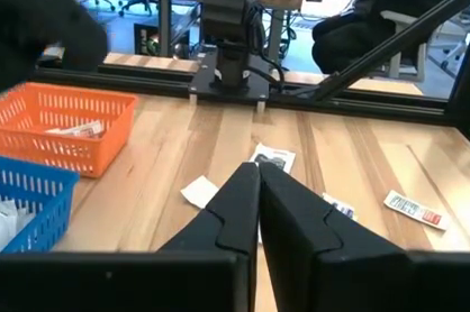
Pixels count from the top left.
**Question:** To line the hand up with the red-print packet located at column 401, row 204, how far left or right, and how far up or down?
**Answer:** 17.4 centimetres to the right, 16.1 centimetres down

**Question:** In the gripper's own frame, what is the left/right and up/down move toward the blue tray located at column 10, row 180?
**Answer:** 20.2 centimetres to the left, 10.6 centimetres down

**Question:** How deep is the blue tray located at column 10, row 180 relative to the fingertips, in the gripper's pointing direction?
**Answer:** 18.5 centimetres

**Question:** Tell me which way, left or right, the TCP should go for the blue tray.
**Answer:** left

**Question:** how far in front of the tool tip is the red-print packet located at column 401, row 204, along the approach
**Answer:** 23.2 centimetres

